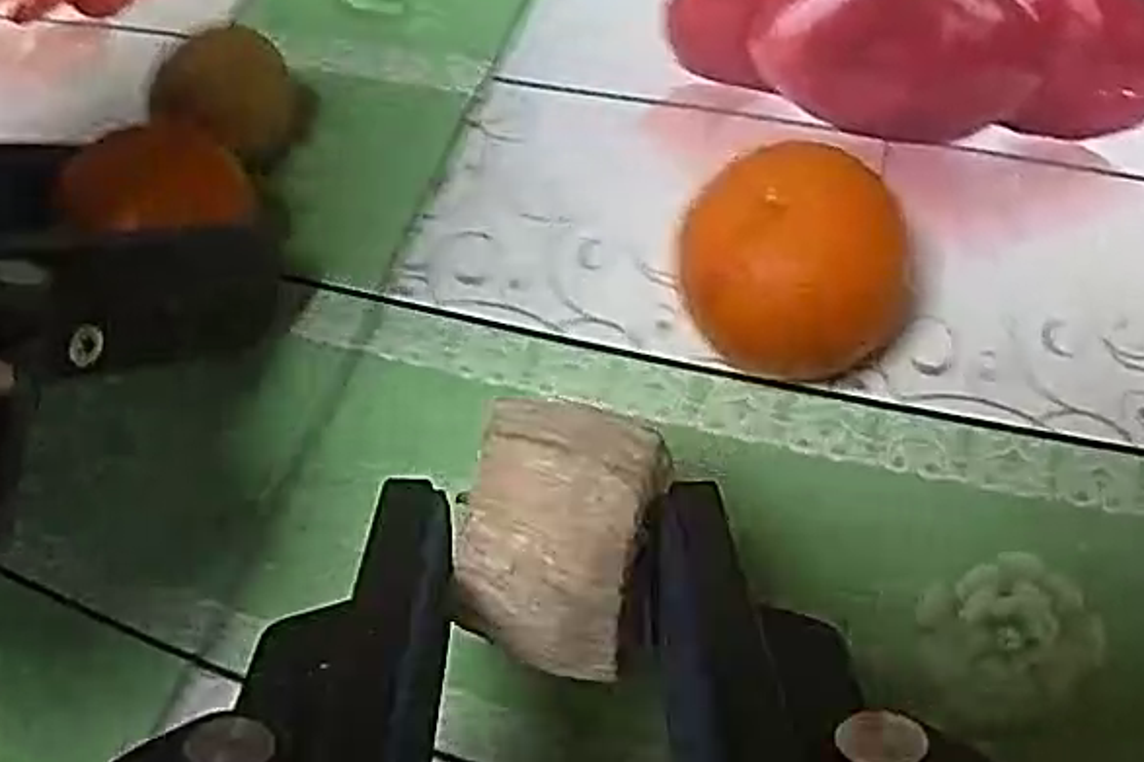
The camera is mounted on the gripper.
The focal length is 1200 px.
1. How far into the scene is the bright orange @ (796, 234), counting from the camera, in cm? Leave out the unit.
14.3
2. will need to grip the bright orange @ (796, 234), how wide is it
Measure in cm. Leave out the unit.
2.9
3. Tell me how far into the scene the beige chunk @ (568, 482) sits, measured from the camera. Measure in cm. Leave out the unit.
10.9
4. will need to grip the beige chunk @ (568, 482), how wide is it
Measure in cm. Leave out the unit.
1.6
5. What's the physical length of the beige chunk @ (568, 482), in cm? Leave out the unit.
2.5
